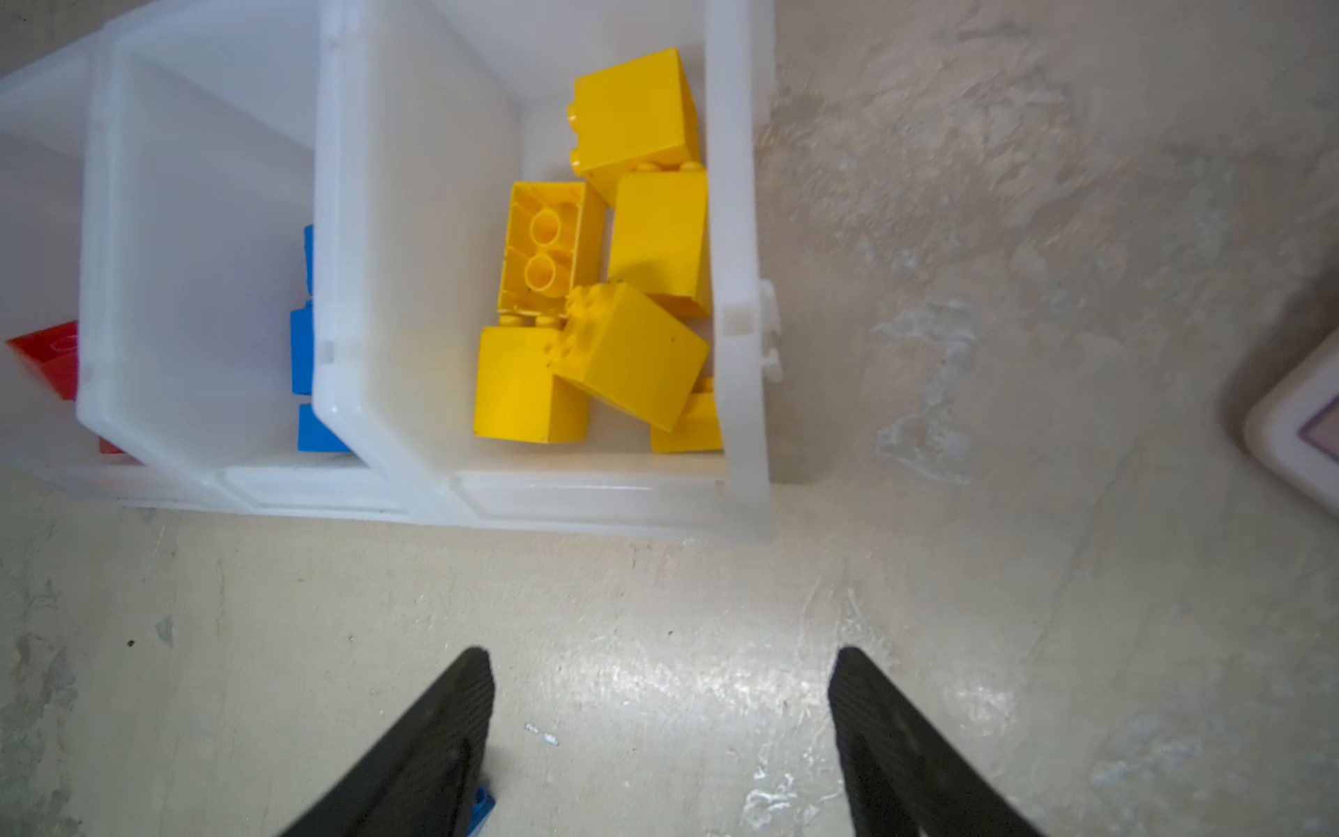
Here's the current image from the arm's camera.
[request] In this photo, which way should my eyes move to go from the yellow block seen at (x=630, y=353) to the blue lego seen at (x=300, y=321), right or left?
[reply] Left.
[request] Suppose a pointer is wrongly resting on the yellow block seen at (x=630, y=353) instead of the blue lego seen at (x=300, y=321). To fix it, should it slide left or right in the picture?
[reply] Left.
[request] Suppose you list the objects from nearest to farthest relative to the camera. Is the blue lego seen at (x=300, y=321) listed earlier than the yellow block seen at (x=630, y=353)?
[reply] No.
